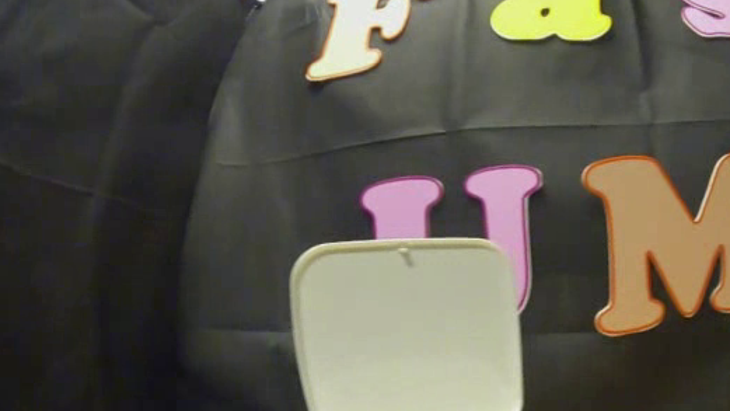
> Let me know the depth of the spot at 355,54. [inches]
It's about 35 inches away.
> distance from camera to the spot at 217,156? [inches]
About 37 inches from the camera.
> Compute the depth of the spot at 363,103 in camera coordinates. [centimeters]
I'd estimate 84 centimeters.
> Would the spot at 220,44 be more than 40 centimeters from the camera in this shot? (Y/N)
Y
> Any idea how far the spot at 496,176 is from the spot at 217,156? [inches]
They're about 24 inches apart.
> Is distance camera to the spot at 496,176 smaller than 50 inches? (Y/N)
Y
